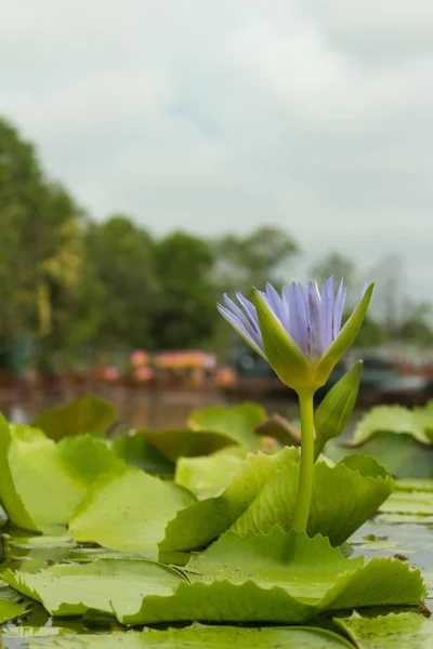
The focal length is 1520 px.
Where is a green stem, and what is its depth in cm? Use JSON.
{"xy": [305, 462], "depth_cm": 112.1}
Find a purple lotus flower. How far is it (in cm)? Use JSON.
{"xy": [292, 316], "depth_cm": 112.5}
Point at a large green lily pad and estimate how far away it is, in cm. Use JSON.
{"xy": [227, 582], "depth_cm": 101.7}
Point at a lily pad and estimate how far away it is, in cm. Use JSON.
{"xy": [278, 500], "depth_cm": 118.7}
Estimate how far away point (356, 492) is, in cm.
120.3
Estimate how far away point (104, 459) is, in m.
1.49
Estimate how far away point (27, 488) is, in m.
1.45
